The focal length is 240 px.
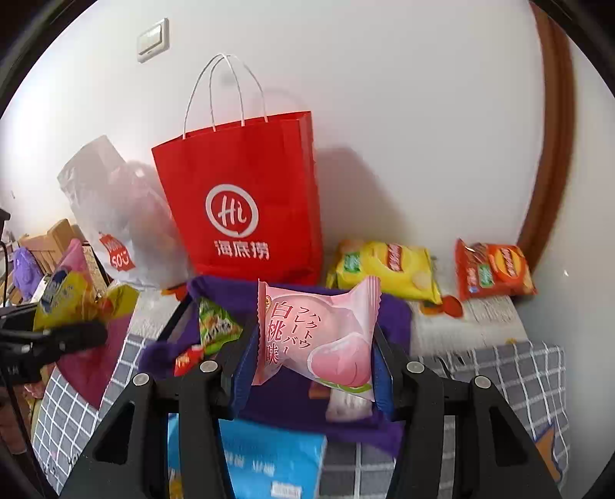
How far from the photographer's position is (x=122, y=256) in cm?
34.5

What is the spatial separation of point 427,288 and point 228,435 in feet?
1.121

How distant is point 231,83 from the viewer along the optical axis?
305 millimetres

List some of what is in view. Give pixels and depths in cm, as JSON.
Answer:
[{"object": "red paper bag", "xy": [246, 200], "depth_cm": 29.7}, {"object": "pink peach pastry packet", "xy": [318, 338], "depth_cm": 9.7}, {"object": "purple bin", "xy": [391, 311], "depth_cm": 31.5}]

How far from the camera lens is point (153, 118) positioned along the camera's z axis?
1.117 feet

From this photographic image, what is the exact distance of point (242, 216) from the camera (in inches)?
12.39

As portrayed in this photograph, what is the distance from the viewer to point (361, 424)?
0.699 ft

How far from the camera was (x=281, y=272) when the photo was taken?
0.363 metres

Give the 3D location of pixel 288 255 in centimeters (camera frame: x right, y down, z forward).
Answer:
(-3.5, -0.8, 34.2)

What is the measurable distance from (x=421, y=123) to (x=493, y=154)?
160mm

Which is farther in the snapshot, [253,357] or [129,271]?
[129,271]

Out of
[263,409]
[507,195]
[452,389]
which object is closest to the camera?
[452,389]

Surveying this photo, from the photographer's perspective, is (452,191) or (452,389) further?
(452,191)

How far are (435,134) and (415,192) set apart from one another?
11.6 cm

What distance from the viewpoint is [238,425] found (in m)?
0.177

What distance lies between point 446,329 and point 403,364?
296 millimetres

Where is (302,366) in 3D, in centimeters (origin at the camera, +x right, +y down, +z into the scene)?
(-0.4, 4.4, 9.3)

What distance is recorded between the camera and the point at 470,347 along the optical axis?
0.274 meters
